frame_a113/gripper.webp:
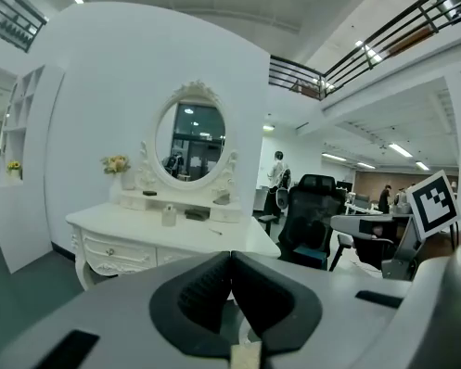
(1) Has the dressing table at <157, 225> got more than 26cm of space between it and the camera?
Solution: Yes
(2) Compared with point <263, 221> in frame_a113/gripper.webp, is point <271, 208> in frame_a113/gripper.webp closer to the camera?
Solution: No
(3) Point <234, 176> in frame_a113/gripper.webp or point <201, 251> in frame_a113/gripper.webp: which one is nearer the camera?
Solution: Point <201, 251> in frame_a113/gripper.webp
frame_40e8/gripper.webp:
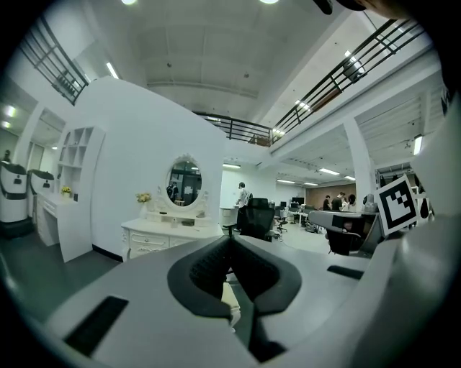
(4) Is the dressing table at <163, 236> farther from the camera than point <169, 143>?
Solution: No
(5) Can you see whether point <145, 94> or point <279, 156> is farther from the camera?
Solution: Point <279, 156>
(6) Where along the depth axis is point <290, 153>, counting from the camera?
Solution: ~284.6cm
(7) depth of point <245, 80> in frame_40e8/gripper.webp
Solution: ~378.6cm
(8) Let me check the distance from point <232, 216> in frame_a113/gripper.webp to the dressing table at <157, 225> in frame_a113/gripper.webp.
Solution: ~40.6cm
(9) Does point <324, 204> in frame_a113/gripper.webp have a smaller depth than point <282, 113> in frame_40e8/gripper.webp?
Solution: Yes
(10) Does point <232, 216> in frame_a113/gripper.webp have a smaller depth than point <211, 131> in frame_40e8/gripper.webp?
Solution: Yes
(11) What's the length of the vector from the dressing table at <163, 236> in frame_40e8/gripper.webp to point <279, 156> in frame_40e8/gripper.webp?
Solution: ~341.4cm
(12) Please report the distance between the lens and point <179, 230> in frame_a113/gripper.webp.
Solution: ~61.3cm
